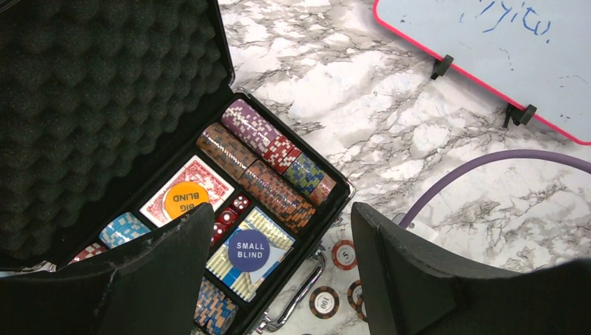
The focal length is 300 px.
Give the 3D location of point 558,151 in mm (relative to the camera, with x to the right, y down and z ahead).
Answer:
(455, -34, 522)

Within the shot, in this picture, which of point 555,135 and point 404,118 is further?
point 555,135

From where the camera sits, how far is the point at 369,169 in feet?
1.45

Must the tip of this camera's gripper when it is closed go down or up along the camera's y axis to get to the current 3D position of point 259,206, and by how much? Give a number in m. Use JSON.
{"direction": "down", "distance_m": 0.024}

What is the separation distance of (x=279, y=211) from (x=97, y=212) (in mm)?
196

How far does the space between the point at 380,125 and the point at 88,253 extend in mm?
403

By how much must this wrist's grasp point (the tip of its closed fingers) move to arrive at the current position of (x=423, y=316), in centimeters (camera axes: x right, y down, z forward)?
(3.6, 1.4, -8.1)

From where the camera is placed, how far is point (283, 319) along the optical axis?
1.207 feet

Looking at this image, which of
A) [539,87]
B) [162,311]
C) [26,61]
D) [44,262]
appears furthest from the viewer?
[539,87]

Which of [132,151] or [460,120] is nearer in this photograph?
[132,151]

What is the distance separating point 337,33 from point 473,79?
0.748ft

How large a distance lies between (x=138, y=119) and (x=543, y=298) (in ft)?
1.09

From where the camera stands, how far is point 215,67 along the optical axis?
1.137 ft

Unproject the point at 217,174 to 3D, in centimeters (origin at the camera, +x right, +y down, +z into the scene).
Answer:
(-9.9, 0.4, 37.1)

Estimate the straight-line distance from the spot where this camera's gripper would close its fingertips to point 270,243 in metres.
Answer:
0.22

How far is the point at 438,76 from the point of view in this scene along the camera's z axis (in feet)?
1.64

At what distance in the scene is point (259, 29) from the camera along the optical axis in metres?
0.45

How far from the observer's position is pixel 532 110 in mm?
464

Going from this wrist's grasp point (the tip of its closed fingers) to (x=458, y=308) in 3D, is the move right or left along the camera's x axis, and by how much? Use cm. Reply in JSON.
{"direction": "right", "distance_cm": 3.6}

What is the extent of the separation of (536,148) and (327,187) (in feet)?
1.33

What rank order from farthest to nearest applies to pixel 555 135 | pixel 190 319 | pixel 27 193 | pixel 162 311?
pixel 555 135 > pixel 27 193 > pixel 190 319 > pixel 162 311

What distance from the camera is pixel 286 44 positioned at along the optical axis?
1.484 ft

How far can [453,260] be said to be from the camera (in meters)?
0.08

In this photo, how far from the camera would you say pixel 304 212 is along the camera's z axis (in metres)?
0.36

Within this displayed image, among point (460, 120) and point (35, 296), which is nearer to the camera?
point (35, 296)

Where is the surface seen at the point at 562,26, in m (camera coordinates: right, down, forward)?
(0.366, -0.199, 0.415)

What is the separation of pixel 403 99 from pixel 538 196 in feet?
0.91
